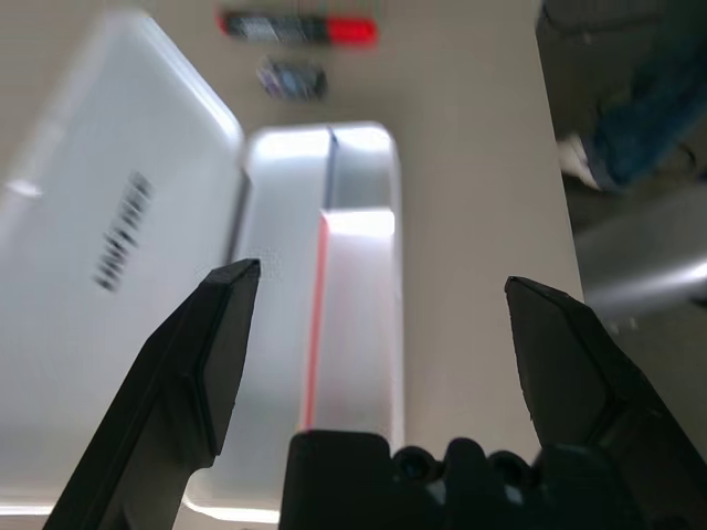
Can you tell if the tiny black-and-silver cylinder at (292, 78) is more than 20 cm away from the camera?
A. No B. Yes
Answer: B
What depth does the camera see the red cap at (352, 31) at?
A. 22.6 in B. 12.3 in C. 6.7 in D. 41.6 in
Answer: B
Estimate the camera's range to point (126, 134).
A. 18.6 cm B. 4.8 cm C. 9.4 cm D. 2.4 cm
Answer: A
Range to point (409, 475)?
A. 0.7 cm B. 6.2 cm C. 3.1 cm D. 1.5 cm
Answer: B
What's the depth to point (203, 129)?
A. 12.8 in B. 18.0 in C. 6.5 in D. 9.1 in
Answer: D
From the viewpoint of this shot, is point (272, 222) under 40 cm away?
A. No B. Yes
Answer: B
